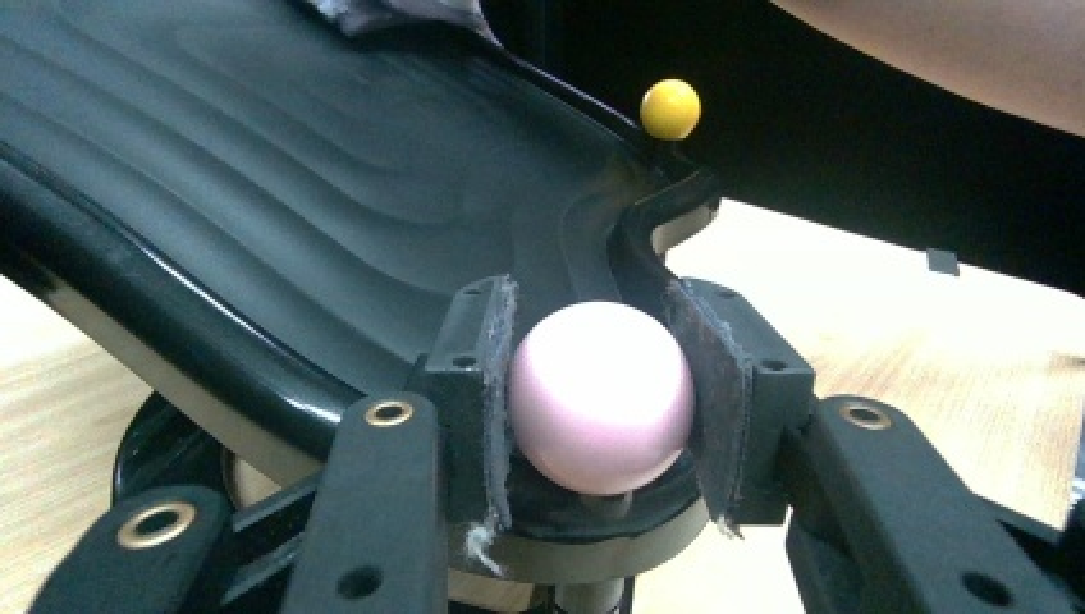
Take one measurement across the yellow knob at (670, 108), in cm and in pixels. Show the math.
True size ≈ 3.1 cm
Edge pixels: (670, 80), (670, 139)
Size in pixels = 139 − 80 = 59 px
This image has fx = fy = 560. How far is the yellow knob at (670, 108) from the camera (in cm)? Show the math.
Distance = focal length × true size ÷ size in pixels = 560 × 3.1 ÷ 59 = 29.4 cm
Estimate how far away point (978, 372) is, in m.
0.317
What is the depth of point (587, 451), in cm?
8.5
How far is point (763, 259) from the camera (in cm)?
43.7
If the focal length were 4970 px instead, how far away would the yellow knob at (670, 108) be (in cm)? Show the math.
Distance = focal length × true size ÷ size in pixels = 4970 × 3.1 ÷ 59 = 261.1 cm
